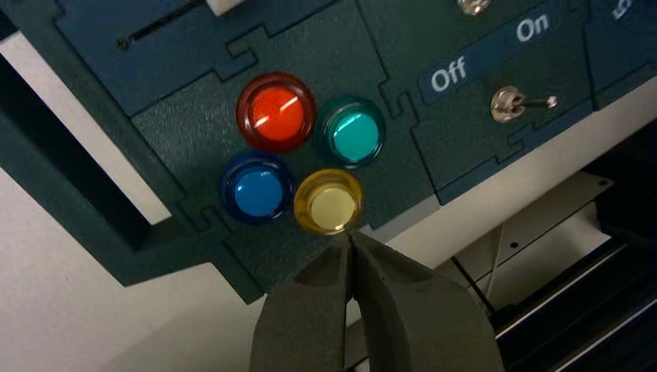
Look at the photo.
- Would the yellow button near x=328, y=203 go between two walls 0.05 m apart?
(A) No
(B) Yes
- B
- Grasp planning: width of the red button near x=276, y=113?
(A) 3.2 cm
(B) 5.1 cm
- A
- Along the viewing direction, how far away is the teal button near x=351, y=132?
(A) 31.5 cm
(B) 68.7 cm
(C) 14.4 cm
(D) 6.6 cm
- C
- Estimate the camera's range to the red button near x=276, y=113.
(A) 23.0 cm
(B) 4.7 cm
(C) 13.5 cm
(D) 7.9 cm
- C
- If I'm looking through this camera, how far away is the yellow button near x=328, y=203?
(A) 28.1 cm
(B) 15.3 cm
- B
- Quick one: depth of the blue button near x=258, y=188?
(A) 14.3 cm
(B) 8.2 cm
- A
